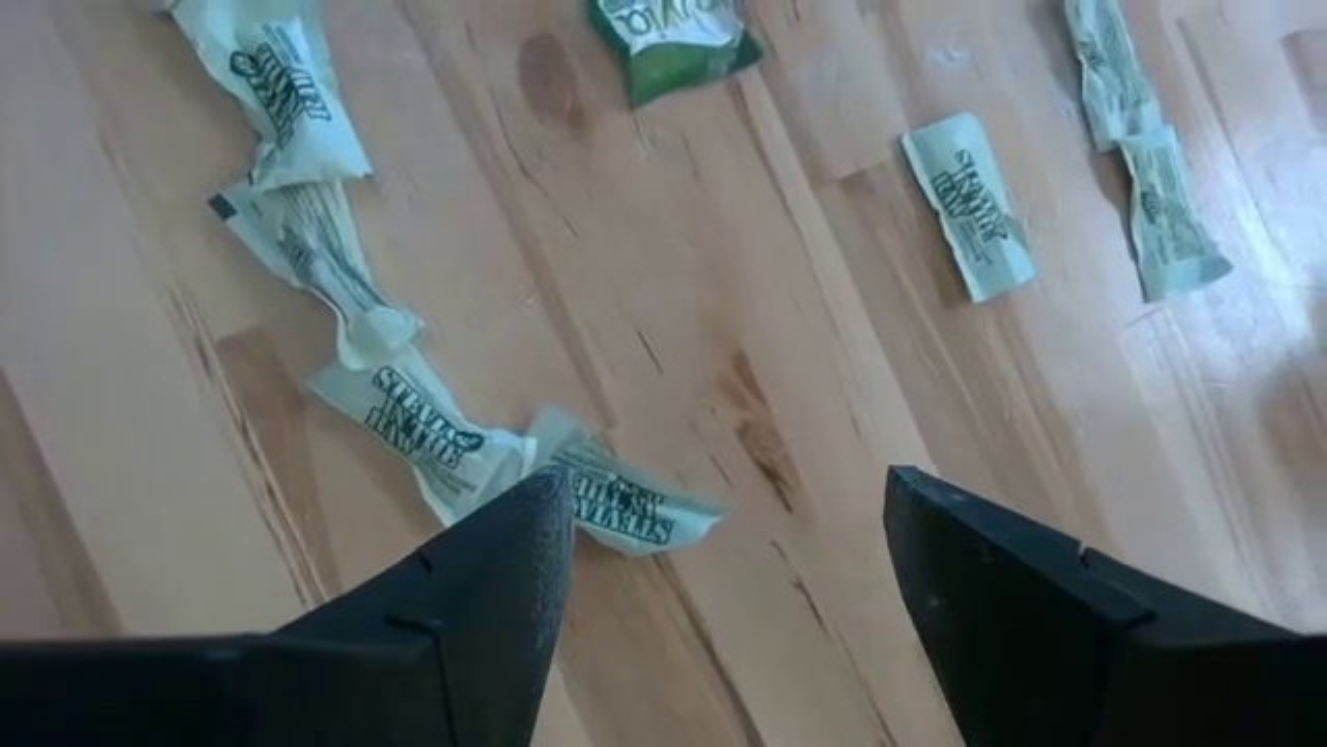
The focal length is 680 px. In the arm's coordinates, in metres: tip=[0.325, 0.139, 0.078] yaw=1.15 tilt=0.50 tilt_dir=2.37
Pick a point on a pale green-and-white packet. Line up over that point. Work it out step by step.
Pale green-and-white packet: pixel (647, 519)
Where the gripper would land: (654, 472)
Offset right in the image: about -0.003 m
Offset up in the image: about -0.013 m
Image right, in the arm's axes = (cos(yaw), sin(yaw)) = (cos(1.15), sin(1.15)) = (0.408, 0.913)
Image up, in the arm's axes = (-sin(yaw), cos(yaw)) = (-0.913, 0.408)
Move = offset right * image right + offset up * image up = -0.003 * (0.408, 0.913) + (-0.013) * (-0.913, 0.408) = (0.011, -0.008) m
Goal = tip + move = (0.325, 0.139) + (0.011, -0.008) = (0.336, 0.131) m
Length of the move = sqrt(0.011^2 + (-0.008)^2) = 0.014 m
Lined up already (within 0.02 m)? 0.014 < 0.02, so yes
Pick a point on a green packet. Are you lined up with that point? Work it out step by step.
Green packet: pixel (679, 40)
Where the gripper would land: (654, 472)
Offset right in the image: about 0.005 m
Offset up in the image: about 0.129 m
Image right, in the arm's axes = (cos(yaw), sin(yaw)) = (cos(1.15), sin(1.15)) = (0.408, 0.913)
Image up, in the arm's axes = (-sin(yaw), cos(yaw)) = (-0.913, 0.408)
Move = offset right * image right + offset up * image up = 0.005 * (0.408, 0.913) + 0.129 * (-0.913, 0.408) = (-0.116, 0.057) m
Goal = tip + move = (0.325, 0.139) + (-0.116, 0.057) = (0.209, 0.196) m
Length of the move = sqrt((-0.116)^2 + 0.057^2) = 0.129 m
Lined up (within 0.02 m)? 0.129 >= 0.02, so no
